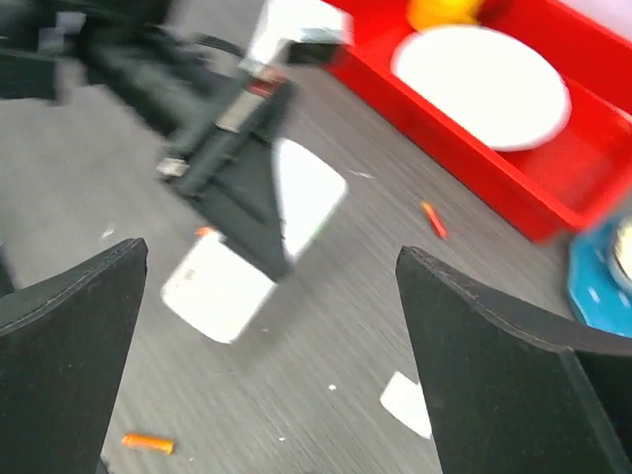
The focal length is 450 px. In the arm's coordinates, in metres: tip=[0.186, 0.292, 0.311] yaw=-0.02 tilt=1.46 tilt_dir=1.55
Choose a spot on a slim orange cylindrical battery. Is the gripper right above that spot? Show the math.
Slim orange cylindrical battery: pixel (133, 440)
Going straight down, the gripper lands at: (271, 402)
Error right in the image ≈ -0.117 m
Error up in the image ≈ -0.030 m
Image right, in the arm's axes = (cos(yaw), sin(yaw)) = (cos(-0.02), sin(-0.02)) = (1.000, -0.020)
Image up, in the arm's axes = (-sin(yaw), cos(yaw)) = (0.020, 1.000)
Move = error right * image right + error up * image up = -0.117 * (1.000, -0.020) + (-0.030) * (0.020, 1.000) = (-0.118, -0.028) m
Goal = tip + move = (0.186, 0.292) + (-0.118, -0.028) = (0.068, 0.264) m
Length of the move = sqrt((-0.118)^2 + (-0.028)^2) = 0.121 m
Lined up (within 0.02 m)? 0.121 >= 0.02, so no
